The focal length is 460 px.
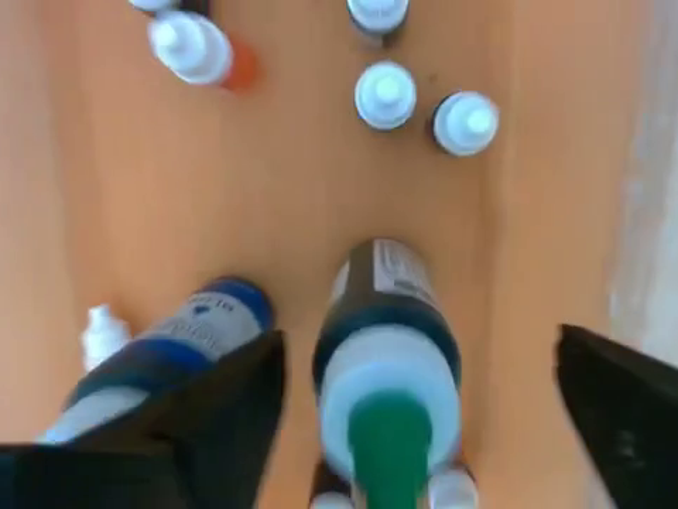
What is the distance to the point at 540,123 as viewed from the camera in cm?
15.1

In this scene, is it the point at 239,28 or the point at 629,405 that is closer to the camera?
the point at 629,405

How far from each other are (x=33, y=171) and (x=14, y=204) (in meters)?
0.015

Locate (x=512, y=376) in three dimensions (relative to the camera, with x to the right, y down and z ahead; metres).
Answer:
(0.068, 0.048, 0.174)

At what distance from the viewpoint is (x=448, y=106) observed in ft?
0.402

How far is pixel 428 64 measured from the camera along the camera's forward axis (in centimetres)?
15.0

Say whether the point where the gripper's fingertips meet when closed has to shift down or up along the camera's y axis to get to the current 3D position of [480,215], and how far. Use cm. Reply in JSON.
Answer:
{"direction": "up", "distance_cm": 3.4}

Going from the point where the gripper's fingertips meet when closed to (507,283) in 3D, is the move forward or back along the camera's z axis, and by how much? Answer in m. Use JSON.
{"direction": "forward", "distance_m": 0.057}

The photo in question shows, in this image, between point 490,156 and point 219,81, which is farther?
point 490,156

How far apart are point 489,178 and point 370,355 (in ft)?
0.354

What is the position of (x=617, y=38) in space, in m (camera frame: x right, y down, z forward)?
(0.091, -0.071, 0.142)

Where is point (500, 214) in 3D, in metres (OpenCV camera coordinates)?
(0.058, -0.014, 0.159)

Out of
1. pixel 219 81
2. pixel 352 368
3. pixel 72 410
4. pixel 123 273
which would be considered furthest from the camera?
pixel 123 273

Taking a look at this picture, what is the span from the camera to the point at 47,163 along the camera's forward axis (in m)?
0.171

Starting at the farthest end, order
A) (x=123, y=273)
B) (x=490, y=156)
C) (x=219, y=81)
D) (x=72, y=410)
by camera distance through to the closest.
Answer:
(x=123, y=273) → (x=490, y=156) → (x=219, y=81) → (x=72, y=410)

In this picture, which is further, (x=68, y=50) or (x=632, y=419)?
(x=68, y=50)

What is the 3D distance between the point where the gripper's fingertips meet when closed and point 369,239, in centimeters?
6.3

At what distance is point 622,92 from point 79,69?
0.183m

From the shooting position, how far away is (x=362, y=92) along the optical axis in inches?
4.68

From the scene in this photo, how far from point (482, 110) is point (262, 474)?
0.326 feet

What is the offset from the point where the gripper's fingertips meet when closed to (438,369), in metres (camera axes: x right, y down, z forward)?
(-0.004, -0.002, -0.039)

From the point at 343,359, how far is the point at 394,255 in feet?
0.232

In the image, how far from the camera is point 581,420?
90 mm

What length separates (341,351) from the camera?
0.076 m

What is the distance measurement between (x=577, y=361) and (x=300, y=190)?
0.106 meters

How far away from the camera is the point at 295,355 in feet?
0.589

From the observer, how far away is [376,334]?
0.075 m
